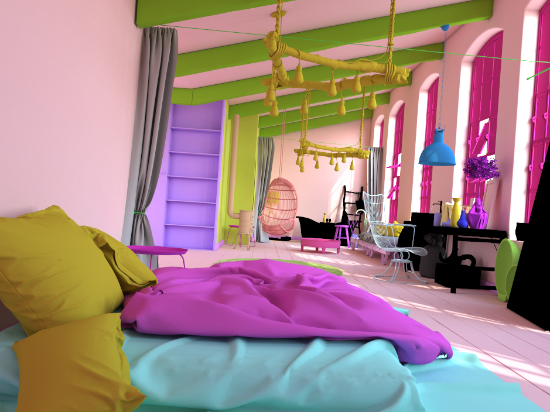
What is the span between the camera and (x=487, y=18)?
24.5ft

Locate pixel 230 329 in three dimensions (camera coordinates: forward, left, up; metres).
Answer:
(2.51, 0.22, -0.60)

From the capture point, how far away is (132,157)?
5.47 metres

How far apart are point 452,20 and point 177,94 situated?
186 inches

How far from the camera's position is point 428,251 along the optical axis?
788 centimetres

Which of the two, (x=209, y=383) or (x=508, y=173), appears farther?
(x=508, y=173)

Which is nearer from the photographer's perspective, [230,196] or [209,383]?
[209,383]

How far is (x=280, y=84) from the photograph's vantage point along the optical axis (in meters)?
6.43

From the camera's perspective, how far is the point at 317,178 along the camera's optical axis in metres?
15.6

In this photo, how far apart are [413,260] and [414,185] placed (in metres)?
2.55

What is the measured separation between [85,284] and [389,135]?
38.6 ft

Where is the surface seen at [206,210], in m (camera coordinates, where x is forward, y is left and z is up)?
(10.34, 1.36, -0.10)

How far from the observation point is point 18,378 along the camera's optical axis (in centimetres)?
218

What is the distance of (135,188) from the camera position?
5.46m

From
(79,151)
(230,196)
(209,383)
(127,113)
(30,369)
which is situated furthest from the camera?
(230,196)

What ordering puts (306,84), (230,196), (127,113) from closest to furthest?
1. (127,113)
2. (306,84)
3. (230,196)

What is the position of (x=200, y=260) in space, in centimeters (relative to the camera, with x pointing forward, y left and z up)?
(829, 118, -86)

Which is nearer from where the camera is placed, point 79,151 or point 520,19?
point 79,151

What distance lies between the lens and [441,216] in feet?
24.6

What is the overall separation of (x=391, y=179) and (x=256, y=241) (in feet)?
12.7

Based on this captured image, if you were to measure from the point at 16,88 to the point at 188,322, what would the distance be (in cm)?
165

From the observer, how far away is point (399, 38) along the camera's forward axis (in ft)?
28.4

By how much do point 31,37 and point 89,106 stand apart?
1070mm
